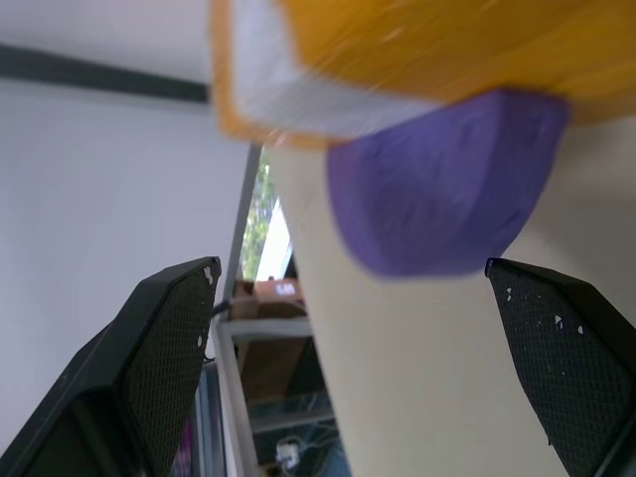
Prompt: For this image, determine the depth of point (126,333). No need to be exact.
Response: The range from the camera to point (126,333) is 6 centimetres.

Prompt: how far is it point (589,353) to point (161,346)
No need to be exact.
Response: The actual distance between point (589,353) and point (161,346) is close to 7 centimetres.

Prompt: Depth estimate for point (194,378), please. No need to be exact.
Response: The z-distance from the camera to point (194,378) is 8 centimetres.

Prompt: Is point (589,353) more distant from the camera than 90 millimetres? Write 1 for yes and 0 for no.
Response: 0

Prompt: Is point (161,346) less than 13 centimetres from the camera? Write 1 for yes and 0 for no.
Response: 1

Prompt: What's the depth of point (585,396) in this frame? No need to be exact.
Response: Point (585,396) sits 7 centimetres from the camera.

